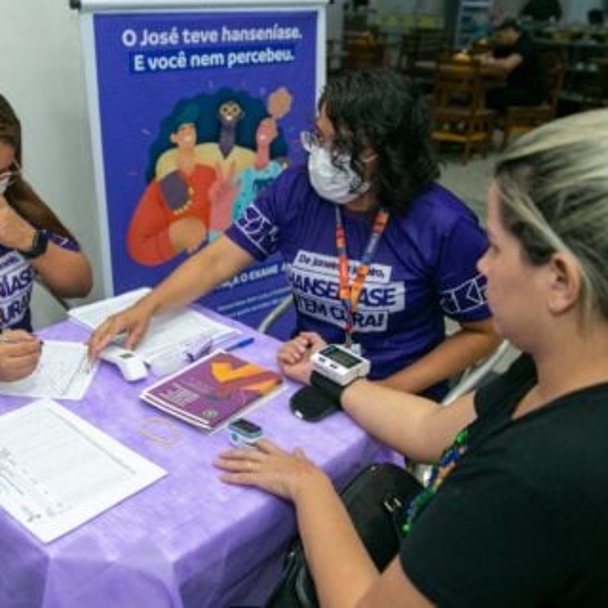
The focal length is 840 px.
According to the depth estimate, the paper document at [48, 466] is 1.14 m from the camera.
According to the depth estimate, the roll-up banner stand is 2.23 m from the camera.
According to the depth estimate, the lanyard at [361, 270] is 1.52 m from the camera.
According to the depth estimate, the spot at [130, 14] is 1.99 m from the camera.
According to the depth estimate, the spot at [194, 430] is 1.23 m from the camera.
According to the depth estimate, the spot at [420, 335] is 1.57 m from the camera.
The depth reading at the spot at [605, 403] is 0.88 m.
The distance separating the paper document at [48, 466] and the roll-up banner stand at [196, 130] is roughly 1.28 m.
